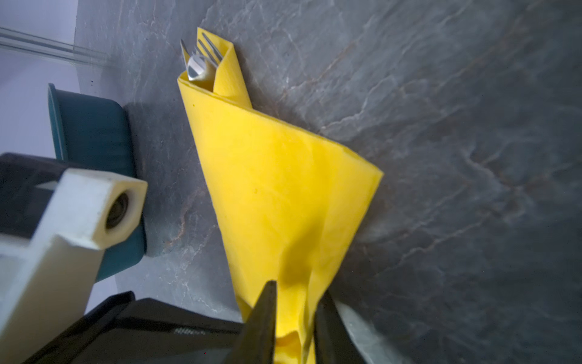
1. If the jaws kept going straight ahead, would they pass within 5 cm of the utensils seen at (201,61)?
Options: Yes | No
No
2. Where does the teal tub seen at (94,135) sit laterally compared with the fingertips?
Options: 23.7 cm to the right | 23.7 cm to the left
23.7 cm to the left
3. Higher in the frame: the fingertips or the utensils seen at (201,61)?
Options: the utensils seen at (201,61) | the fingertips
the utensils seen at (201,61)
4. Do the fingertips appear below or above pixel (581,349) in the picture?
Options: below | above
above
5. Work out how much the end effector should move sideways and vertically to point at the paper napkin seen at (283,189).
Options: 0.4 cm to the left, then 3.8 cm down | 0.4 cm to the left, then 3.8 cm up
0.4 cm to the left, then 3.8 cm up
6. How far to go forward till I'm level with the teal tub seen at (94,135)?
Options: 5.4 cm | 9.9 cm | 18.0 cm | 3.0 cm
18.0 cm
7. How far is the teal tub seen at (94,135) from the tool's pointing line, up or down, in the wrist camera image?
1.7 cm up
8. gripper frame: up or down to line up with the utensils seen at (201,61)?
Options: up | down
up
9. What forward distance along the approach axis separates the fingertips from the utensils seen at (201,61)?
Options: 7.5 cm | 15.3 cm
7.5 cm
